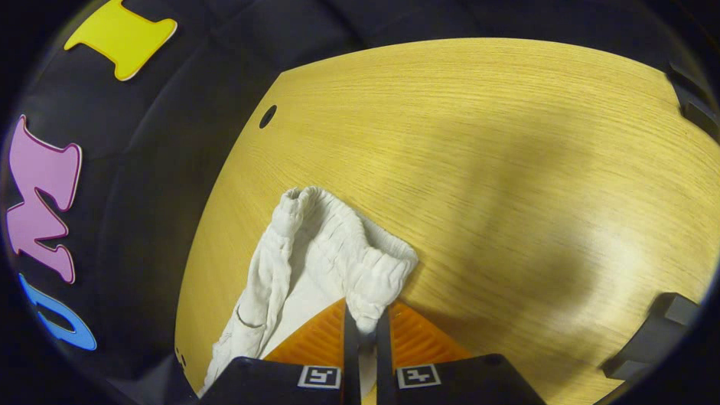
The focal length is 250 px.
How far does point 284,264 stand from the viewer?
18.6cm

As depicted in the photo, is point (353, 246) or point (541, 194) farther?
point (353, 246)

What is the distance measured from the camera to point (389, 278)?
0.413 feet

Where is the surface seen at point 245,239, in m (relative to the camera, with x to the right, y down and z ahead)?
(-0.157, 0.058, 0.307)

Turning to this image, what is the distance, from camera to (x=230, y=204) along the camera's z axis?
39.0cm

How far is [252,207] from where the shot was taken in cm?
32.3

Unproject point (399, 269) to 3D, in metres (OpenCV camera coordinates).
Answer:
(0.021, 0.042, 0.129)

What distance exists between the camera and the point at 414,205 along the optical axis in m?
0.164

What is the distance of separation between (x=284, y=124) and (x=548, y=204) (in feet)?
1.241

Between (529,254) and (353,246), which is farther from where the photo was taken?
(353,246)

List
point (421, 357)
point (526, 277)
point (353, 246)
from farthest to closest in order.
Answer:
1. point (353, 246)
2. point (526, 277)
3. point (421, 357)

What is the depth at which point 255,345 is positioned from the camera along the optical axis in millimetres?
177

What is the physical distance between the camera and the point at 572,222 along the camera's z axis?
0.094 meters

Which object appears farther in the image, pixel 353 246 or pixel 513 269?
pixel 353 246

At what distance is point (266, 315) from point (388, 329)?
13.9 centimetres

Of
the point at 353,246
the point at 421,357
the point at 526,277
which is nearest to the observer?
the point at 421,357

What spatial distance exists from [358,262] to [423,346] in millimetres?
68

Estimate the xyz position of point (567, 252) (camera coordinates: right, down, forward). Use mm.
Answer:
(107, 30, 91)

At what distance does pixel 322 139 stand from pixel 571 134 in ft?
0.805

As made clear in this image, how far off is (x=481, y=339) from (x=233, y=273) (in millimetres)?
313

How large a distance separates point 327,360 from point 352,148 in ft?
0.659

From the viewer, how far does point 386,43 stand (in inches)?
21.46

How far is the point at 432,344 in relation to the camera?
80mm
